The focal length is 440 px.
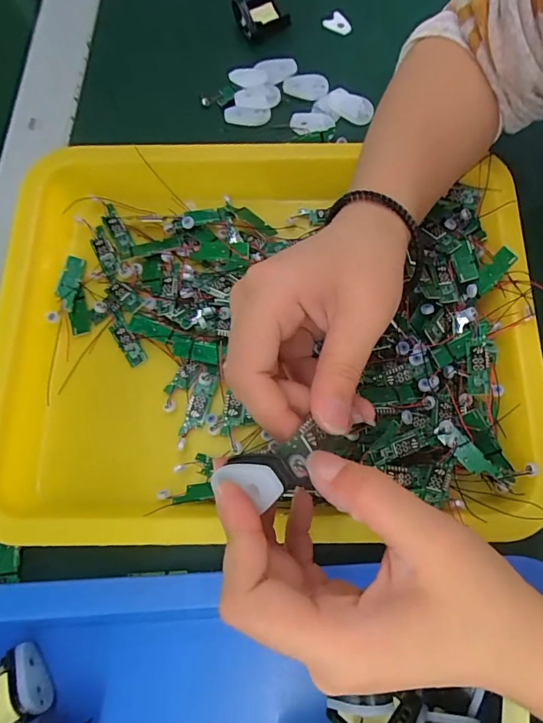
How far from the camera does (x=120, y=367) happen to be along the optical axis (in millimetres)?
307

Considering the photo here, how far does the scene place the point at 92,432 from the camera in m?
0.297

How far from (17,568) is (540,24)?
1.333 ft

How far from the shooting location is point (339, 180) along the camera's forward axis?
0.324 meters

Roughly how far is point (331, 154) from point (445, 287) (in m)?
0.125

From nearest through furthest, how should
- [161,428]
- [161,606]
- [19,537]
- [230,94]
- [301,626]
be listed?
[301,626]
[161,606]
[19,537]
[161,428]
[230,94]

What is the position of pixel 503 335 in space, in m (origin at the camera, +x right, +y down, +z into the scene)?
(0.144, -0.016, 0.264)

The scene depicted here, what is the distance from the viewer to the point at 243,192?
13.22 inches

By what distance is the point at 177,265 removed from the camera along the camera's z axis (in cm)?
32.0

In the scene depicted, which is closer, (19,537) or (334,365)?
(334,365)

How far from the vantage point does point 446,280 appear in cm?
28.0

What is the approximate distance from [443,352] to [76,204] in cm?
27.2

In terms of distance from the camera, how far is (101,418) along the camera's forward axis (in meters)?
0.300

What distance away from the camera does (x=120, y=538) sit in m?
0.240

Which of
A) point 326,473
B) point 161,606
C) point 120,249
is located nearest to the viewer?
point 326,473

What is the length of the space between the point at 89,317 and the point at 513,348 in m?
0.279

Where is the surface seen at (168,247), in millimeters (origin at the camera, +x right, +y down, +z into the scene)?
(-71, -79, 325)

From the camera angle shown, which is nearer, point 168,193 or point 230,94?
point 168,193

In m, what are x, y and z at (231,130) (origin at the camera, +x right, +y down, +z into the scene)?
(-0.030, -0.179, 0.366)

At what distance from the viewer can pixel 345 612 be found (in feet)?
0.423

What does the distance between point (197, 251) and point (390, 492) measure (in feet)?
0.769

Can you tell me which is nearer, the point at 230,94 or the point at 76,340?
the point at 76,340

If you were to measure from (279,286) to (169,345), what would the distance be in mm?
149
